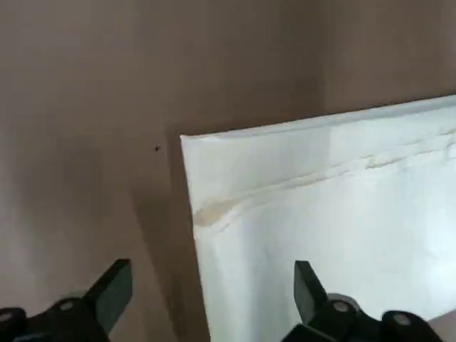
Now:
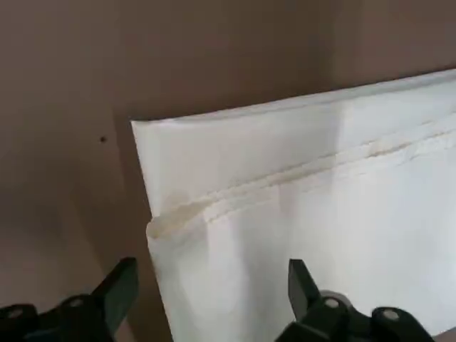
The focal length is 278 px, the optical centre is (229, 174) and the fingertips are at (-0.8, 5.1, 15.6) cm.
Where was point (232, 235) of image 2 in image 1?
[255, 227]
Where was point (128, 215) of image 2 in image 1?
[173, 210]
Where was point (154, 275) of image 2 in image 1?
[196, 257]
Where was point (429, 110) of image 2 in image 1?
[419, 132]
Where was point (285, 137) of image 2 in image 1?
[296, 151]
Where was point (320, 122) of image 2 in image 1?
[324, 139]
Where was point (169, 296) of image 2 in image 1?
[207, 276]
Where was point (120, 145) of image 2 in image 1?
[169, 154]
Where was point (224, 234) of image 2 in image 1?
[249, 226]
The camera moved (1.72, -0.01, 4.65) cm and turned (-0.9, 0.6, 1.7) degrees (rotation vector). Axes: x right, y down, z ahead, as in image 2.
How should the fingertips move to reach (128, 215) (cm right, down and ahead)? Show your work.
Same point in image 1: (173, 210)
Lens distortion: small
With the camera's turn undone = (173, 210) rotated by (0.9, -0.6, -1.7) degrees = (171, 207)
Parallax in x = 171 − 128 = 43 px
Pixels from centre = 171 − 229 = -58 px
Depth = (focal length × move right − pixels from centre × move ahead) / parallax = (278 × 1.72 − (-58) × 4.65) / 43 = (478.16 − (-269.7)) / 43 = 747.86 / 43 = 17.4 cm
Right of the camera = (x − centre x) × depth / focal length = (128 − 229) × 17.4 / 278 = -6.3 cm
Down from the camera = (y − centre y) × depth / focal length = (215 − 174) × 17.4 / 278 = 2.6 cm
Offset = (right, down, depth) − fingertips = (-6.3, 2.6, 17.4) − (-0.8, 5.1, 15.6) = (-5.5, -2.5, 1.8) cm
Between the fingers? no
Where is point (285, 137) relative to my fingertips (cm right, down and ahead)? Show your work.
Same point in image 1: (296, 151)
Lens distortion: small
With the camera's turn undone = (296, 151) rotated by (0.9, -0.6, -1.7) degrees = (292, 145)
Parallax in y = 145 − 137 = 8 px, too small to triangulate
Estimated depth ≈ 19.3 cm
Right of the camera = (x − centre x) × depth / focal length = (285 − 229) × 19.3 / 278 = 3.9 cm
Down from the camera = (y − centre y) × depth / focal length = (137 − 174) × 19.3 / 278 = -2.6 cm
Offset = (right, down, depth) − fingertips = (3.9, -2.6, 19.3) − (-0.8, 5.1, 15.6) = (4.7, -7.7, 3.7) cm
Between the fingers? no
